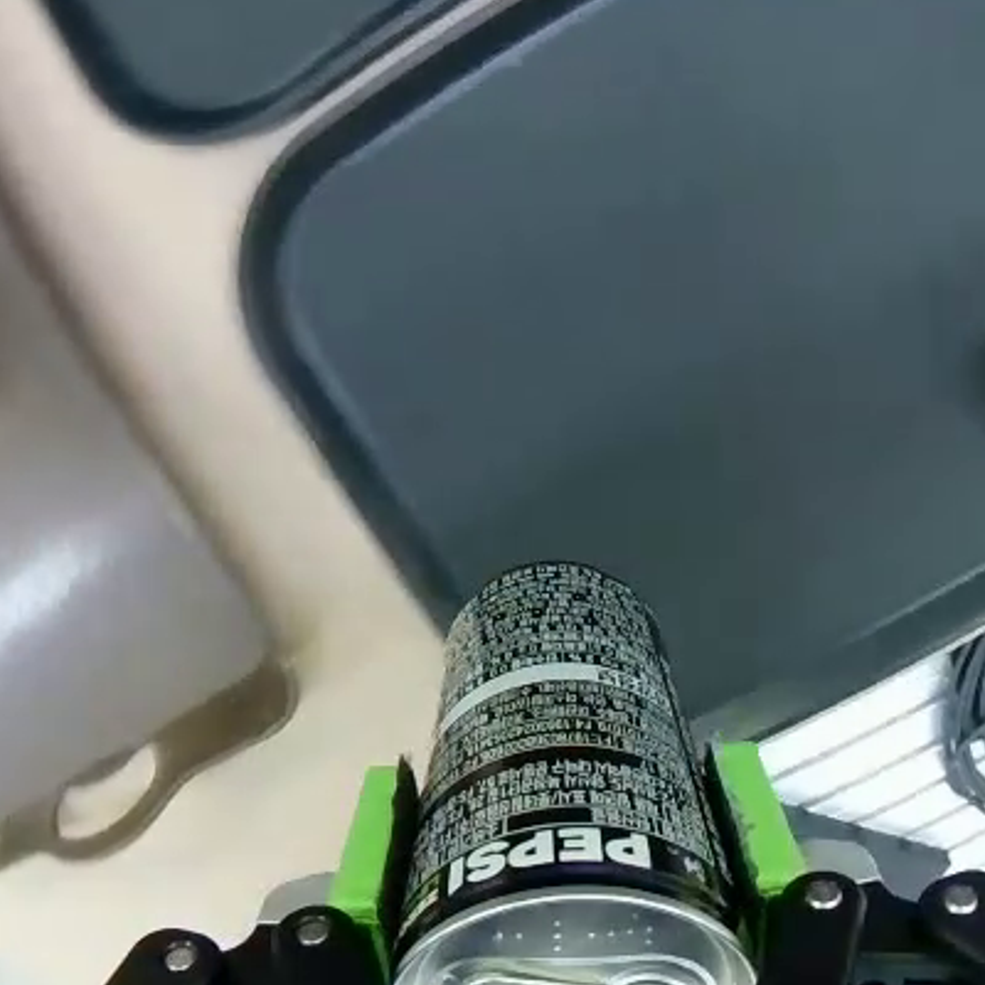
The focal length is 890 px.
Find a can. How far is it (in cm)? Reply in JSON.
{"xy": [567, 951], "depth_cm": 9.8}
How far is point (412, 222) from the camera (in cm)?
28.3
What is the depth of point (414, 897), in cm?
10.8
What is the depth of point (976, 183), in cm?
25.6
